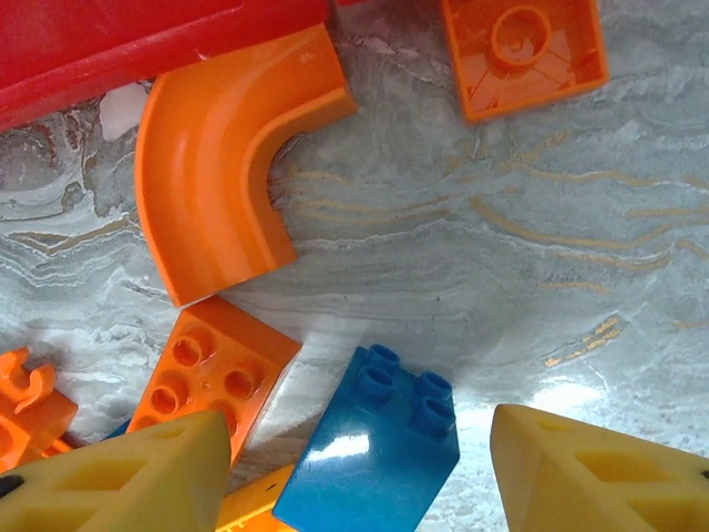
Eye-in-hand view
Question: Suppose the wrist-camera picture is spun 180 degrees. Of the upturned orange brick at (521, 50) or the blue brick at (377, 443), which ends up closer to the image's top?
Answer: The blue brick.

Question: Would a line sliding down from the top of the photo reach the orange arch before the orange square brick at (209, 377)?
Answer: Yes.

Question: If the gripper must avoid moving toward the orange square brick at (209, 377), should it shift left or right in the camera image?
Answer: Right.

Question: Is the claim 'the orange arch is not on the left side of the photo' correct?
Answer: No.

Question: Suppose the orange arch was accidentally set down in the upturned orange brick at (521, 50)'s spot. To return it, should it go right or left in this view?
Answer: Left.

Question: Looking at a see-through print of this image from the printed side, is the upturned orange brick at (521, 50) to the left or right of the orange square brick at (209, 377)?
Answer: Right.

